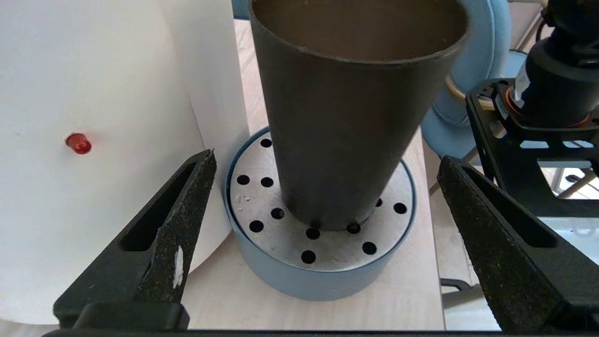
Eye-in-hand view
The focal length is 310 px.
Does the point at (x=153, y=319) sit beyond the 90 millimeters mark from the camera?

no

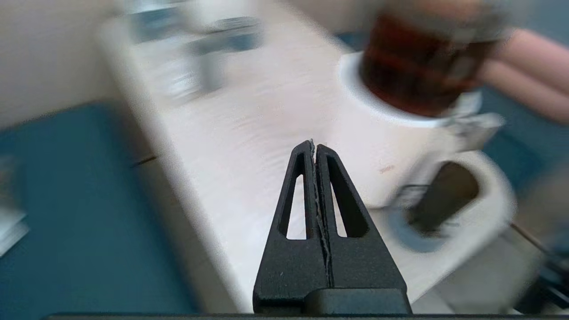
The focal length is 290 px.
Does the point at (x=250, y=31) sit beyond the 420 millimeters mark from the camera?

yes

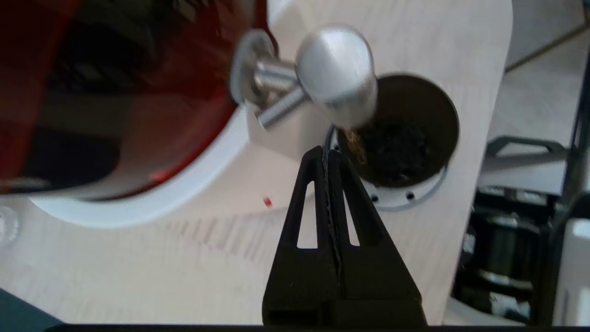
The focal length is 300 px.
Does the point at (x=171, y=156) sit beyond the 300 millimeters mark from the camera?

no

